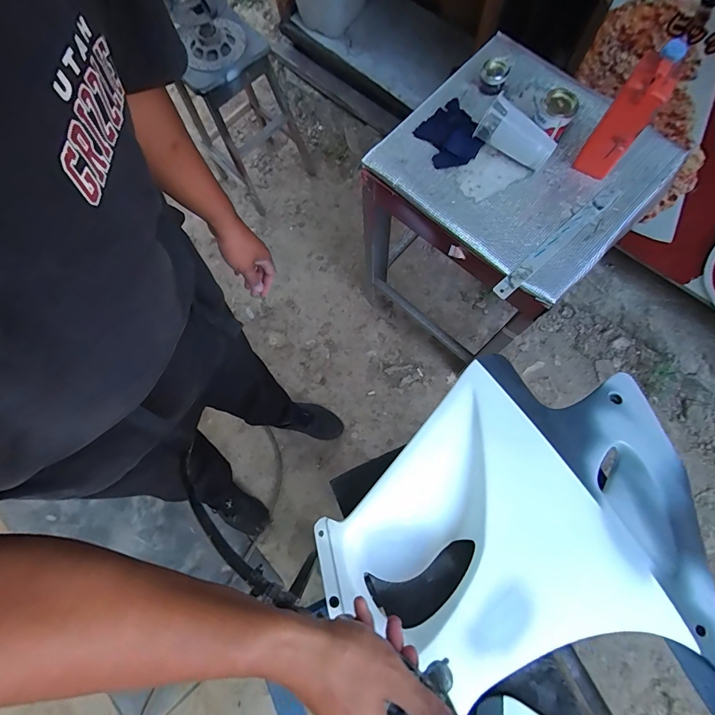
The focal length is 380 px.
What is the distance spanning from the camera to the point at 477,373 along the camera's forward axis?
58.6 centimetres

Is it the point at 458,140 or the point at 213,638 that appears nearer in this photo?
the point at 213,638

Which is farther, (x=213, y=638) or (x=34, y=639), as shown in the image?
(x=213, y=638)

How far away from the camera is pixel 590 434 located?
562 millimetres

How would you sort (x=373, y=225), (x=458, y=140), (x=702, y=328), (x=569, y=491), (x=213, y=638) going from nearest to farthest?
1. (x=213, y=638)
2. (x=569, y=491)
3. (x=458, y=140)
4. (x=373, y=225)
5. (x=702, y=328)

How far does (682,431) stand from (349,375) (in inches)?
44.56

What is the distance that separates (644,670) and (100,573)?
4.932 feet

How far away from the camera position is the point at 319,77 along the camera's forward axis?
1.672 metres

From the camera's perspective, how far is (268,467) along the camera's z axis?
1.360 meters

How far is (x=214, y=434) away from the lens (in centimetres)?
135.7

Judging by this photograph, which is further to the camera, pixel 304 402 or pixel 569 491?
pixel 304 402

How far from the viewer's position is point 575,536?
1.650ft

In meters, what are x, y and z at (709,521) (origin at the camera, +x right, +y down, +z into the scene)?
(1.103, 0.512, 1.182)

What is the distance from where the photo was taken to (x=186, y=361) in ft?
1.733

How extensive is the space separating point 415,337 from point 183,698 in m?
1.390

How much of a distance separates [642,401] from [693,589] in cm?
25.1

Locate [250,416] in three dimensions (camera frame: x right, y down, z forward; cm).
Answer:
(-30.6, 16.9, 108.3)

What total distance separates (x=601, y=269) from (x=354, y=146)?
1.133 meters

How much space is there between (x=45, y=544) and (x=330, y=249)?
4.662 ft

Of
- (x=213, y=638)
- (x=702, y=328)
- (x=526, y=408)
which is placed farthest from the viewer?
(x=702, y=328)

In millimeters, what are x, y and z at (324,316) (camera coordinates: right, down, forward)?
(-132, -162, 1513)

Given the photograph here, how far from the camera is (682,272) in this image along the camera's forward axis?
1118 mm

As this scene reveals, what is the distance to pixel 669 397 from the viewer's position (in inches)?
49.67
